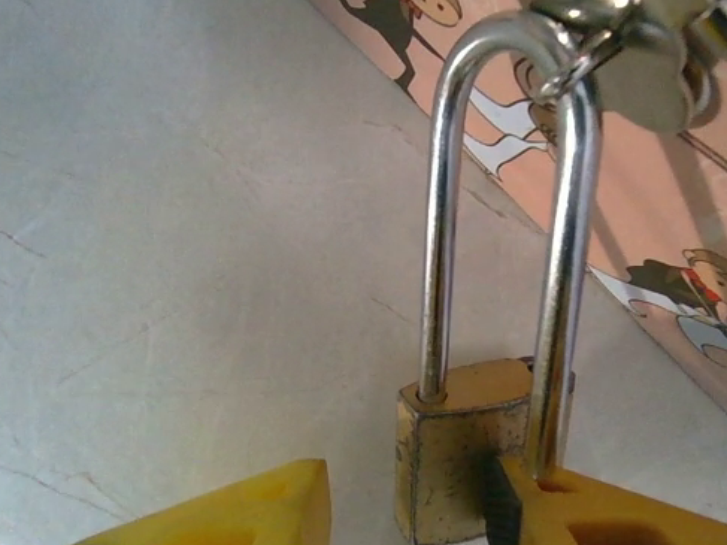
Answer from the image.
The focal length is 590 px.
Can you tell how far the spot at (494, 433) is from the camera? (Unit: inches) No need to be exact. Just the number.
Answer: 3
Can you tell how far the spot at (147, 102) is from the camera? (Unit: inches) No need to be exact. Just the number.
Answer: 4
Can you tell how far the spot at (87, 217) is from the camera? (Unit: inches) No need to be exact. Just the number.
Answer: 4
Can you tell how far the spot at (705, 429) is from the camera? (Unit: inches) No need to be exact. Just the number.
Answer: 5
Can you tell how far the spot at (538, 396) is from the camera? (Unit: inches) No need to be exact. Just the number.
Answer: 3
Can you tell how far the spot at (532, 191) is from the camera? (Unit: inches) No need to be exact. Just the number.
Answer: 4
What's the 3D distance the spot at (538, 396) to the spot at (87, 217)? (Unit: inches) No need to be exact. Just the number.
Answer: 3
